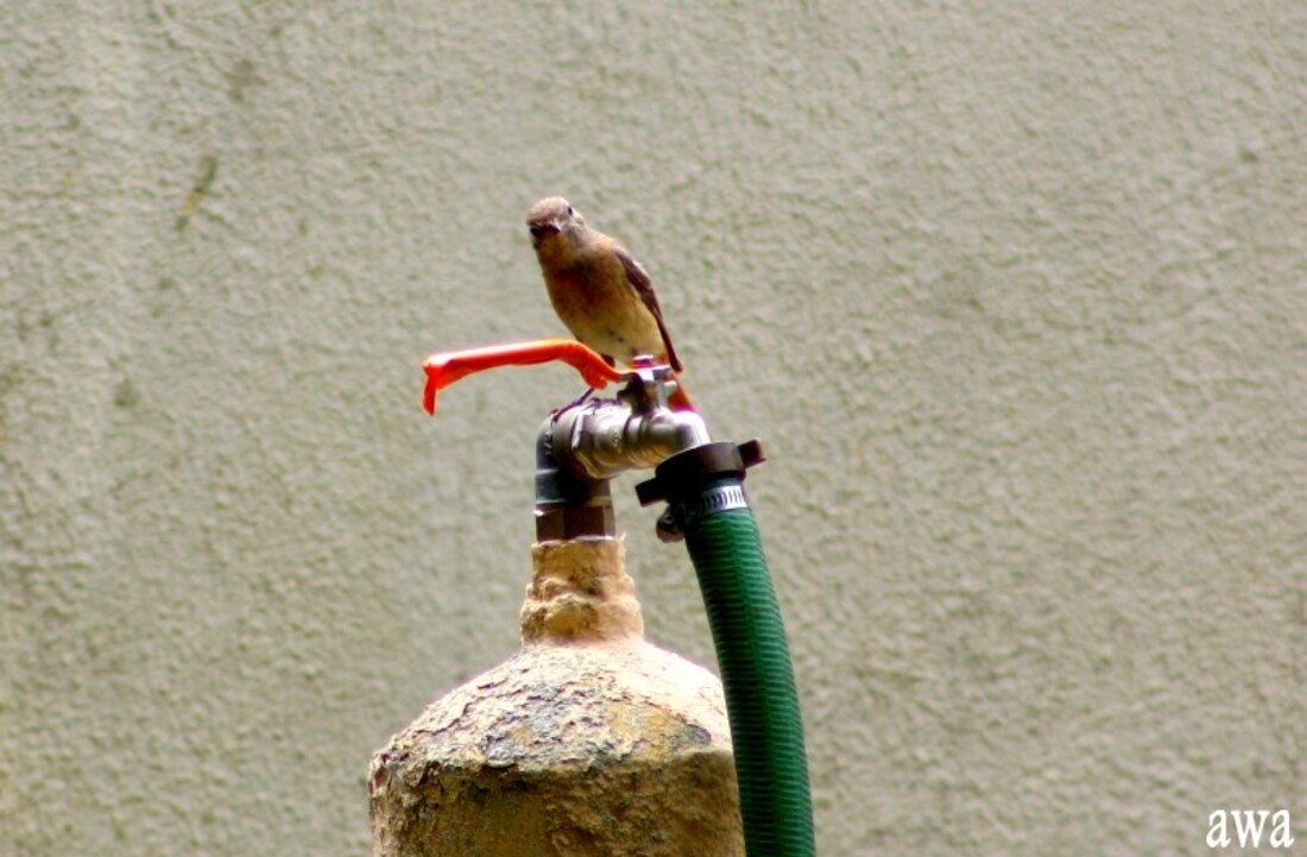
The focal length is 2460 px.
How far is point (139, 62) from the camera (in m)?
1.67
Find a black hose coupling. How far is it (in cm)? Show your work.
Location: (700, 484)
Edge pixels: (642, 505), (761, 448)
Size in the image = √((761 − 642)² + (505 − 448)²) = 132 px
Actual size ≈ 5.4 cm
Depth = focal length × actual size ÷ size in the image = 2460 × 5.4 ÷ 132 = 100.6 cm
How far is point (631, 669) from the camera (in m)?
1.06
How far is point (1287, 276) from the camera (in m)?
1.66
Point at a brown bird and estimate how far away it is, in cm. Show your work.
Location: (600, 290)
Edge pixels: (535, 205), (692, 408)
Size in the image = √((692 − 535)² + (408 − 205)²) = 257 px
Actual size ≈ 14.6 cm
Depth = focal length × actual size ÷ size in the image = 2460 × 14.6 ÷ 257 = 139.8 cm
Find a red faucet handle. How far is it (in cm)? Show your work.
Location: (513, 358)
Edge pixels: (425, 371), (622, 373)
Size in the image = √((622 − 425)² + (373 − 371)²) = 197 px
Actual size ≈ 8.5 cm
Depth = focal length × actual size ÷ size in the image = 2460 × 8.5 ÷ 197 = 106.1 cm
